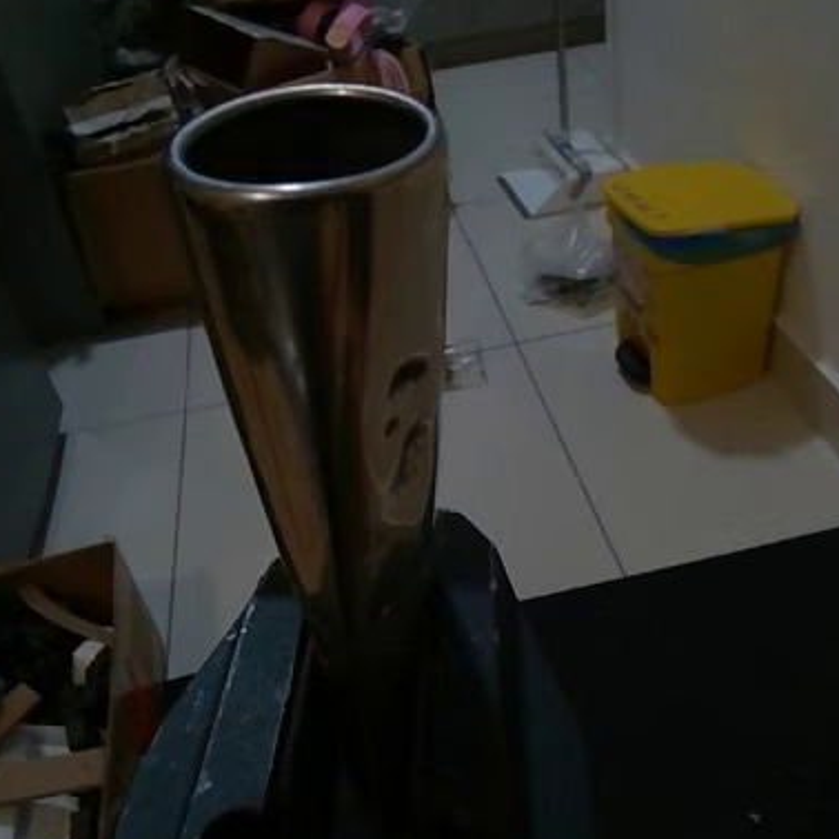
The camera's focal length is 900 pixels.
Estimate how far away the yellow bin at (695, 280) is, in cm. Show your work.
Actual span ≈ 21.4 cm
Opposite edges: (620, 288), (779, 273)
Span in the image = sqrt((779 - 620)^2 + (288 - 273)^2) = 160 px
Depth = focal length * actual span / span in the image = 900 * 21.4 / 160 = 120.4 cm
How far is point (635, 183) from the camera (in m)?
1.225
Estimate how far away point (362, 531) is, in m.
0.067
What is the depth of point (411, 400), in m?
0.064
